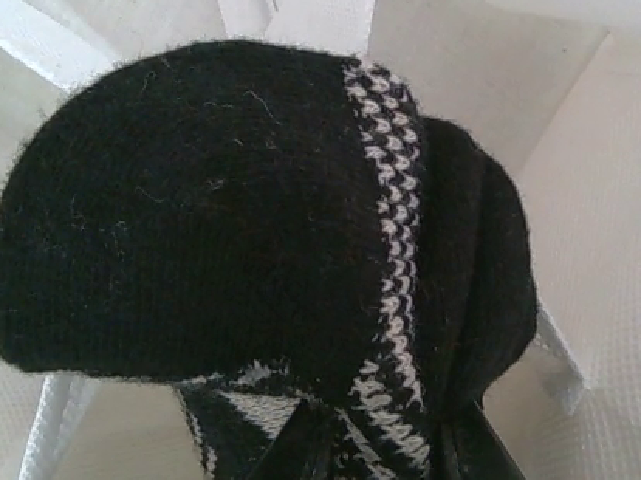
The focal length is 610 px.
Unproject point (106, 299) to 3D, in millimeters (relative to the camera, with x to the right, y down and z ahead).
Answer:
(-24, 7, 71)

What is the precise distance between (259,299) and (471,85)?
0.12m

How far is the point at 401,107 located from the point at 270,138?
0.056ft

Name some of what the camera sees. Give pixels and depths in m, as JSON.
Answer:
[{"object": "bunched black sock", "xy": [198, 214], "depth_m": 0.068}]

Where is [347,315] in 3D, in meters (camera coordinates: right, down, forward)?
(0.003, 0.008, 0.069)

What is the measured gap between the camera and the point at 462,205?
0.08 metres

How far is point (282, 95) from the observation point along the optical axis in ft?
0.23

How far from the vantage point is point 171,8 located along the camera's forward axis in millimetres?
153

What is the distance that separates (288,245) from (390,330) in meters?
0.01

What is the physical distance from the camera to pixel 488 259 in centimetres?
8.1

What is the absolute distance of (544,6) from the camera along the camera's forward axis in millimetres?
151

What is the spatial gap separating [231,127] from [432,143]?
2.7cm

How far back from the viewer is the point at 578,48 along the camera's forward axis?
0.16 m

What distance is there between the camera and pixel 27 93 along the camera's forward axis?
157 millimetres

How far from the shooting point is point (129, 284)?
70 millimetres
